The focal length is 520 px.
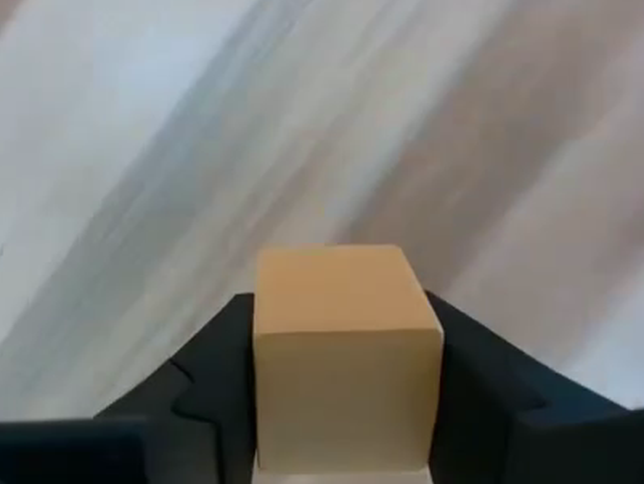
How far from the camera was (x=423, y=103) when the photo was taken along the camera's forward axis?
0.444 feet

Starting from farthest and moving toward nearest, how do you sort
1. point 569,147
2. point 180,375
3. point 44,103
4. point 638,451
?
point 569,147, point 44,103, point 180,375, point 638,451

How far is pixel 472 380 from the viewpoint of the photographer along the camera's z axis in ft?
0.239

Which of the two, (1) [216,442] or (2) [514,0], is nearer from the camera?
(1) [216,442]

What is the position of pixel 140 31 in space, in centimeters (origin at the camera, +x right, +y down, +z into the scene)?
(-4.4, -5.1, 12.2)

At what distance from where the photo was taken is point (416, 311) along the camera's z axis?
0.086 meters

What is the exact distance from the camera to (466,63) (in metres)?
0.135

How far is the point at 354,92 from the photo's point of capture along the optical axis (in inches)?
5.22

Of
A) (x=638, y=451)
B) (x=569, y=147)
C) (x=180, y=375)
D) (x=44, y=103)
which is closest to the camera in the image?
(x=638, y=451)

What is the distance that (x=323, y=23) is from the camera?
5.02 inches

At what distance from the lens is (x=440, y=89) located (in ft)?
0.444

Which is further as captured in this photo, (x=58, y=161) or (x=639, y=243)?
(x=639, y=243)

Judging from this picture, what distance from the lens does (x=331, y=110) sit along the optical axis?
5.22 inches

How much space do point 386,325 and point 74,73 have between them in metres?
0.098

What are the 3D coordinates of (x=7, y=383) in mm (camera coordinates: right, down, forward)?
(-87, 39, 137)

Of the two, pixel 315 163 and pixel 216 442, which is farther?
pixel 315 163

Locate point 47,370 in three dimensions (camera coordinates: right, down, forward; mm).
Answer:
(-76, 36, 138)

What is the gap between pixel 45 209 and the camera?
12.8cm

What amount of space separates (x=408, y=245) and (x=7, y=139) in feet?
0.353

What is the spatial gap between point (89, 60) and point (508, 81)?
0.348 ft

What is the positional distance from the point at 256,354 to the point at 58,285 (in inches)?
3.15

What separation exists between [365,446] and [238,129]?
0.081m

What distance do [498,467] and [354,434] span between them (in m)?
0.026
